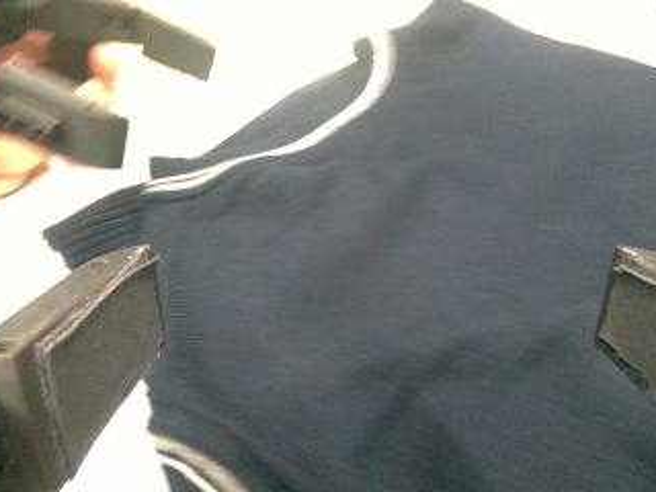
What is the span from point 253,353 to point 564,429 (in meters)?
0.103

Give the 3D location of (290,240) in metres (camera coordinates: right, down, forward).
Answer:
(-0.016, -0.002, 0.195)

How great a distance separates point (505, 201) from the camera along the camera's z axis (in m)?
0.205

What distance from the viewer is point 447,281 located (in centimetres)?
17.4

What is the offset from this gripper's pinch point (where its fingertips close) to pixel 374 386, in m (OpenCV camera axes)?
(0.003, 0.039, 0.033)

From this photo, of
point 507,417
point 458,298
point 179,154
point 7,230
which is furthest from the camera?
point 179,154

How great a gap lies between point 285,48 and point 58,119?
22.7cm

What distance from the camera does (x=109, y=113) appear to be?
0.142 m

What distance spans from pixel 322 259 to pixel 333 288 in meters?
0.016

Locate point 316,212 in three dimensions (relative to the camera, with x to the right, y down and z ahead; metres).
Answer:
(-0.005, -0.016, 0.206)

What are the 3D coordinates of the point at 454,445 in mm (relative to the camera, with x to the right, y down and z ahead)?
(38, 59, 131)

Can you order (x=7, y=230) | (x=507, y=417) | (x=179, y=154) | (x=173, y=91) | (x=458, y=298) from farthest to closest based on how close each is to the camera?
(x=173, y=91), (x=179, y=154), (x=7, y=230), (x=458, y=298), (x=507, y=417)

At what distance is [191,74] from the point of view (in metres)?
0.234

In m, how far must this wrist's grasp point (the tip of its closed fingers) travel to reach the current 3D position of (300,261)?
0.078

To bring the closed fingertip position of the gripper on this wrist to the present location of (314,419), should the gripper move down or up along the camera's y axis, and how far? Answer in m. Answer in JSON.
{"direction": "down", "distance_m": 0.048}

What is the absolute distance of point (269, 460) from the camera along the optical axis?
131mm

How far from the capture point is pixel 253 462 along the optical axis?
13.2 cm

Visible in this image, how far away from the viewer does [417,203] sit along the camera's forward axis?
0.207 meters

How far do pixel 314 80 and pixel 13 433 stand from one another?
27.2cm

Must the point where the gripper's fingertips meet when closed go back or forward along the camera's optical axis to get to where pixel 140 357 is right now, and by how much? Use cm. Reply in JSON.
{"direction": "back", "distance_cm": 2.5}

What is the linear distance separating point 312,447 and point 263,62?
0.878 ft

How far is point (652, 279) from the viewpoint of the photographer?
0.071m

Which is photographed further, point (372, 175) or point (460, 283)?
point (372, 175)

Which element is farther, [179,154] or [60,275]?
[179,154]

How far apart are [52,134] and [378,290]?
12.3 cm

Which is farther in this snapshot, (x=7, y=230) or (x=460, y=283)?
(x=7, y=230)

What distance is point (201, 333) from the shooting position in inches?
6.47
